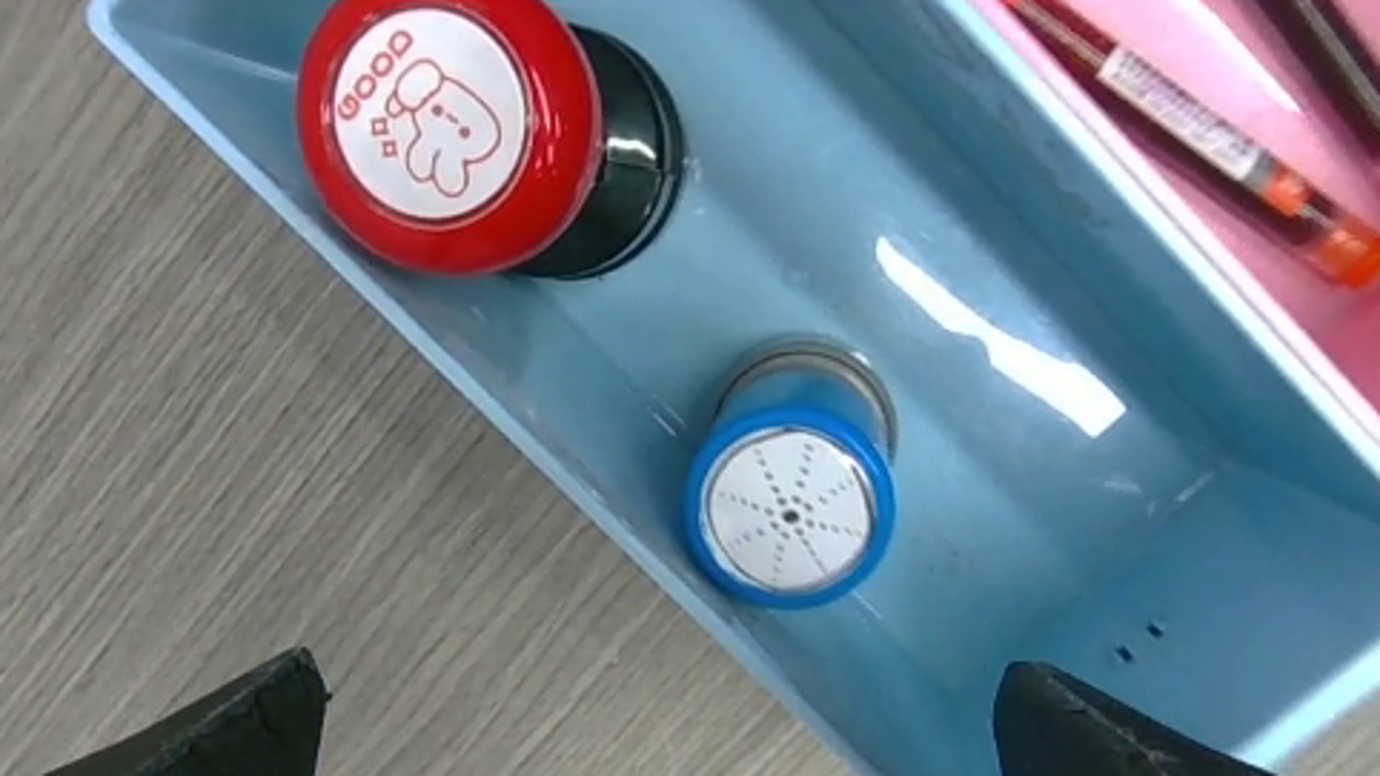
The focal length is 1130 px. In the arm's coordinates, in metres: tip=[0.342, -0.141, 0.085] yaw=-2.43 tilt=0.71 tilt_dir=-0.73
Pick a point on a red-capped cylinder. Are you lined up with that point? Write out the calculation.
Red-capped cylinder: pixel (485, 136)
Spot straight below the gripper: (710, 578)
Gap right in the picture ~ -0.020 m
Gap up in the picture ~ 0.067 m
Picture right, in the arm's axes = (cos(yaw), sin(yaw)) = (cos(-2.43), sin(-2.43)) = (-0.757, -0.653)
Picture up, in the arm's axes = (-sin(yaw), cos(yaw)) = (0.653, -0.757)
Move = gap right * picture right + gap up * picture up = -0.020 * (-0.757, -0.653) + 0.067 * (0.653, -0.757) = (0.059, -0.038) m
Target = tip + move = (0.342, -0.141) + (0.059, -0.038) = (0.401, -0.179) m
Length of the move = sqrt(0.059**2 + (-0.038)**2) = 0.070 m
Lined up (within 0.02 m)? 0.070 >= 0.02, so no
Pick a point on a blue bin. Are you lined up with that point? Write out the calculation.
Blue bin: pixel (1146, 508)
Spot straight below the gripper: (710, 578)
Gap right in the picture ~ 0.079 m
Gap up in the picture ~ 0.015 m
Picture right, in the arm's axes = (cos(yaw), sin(yaw)) = (cos(-2.43), sin(-2.43)) = (-0.757, -0.653)
Picture up, in the arm's axes = (-sin(yaw), cos(yaw)) = (0.653, -0.757)
Move = gap right * picture right + gap up * picture up = 0.079 * (-0.757, -0.653) + 0.015 * (0.653, -0.757) = (-0.050, -0.063) m
Target = tip + move = (0.342, -0.141) + (-0.050, -0.063) = (0.292, -0.204) m
Length of the move = sqrt((-0.050)**2 + (-0.063)**2) = 0.080 m
Lined up (within 0.02 m)? 0.080 >= 0.02, so no
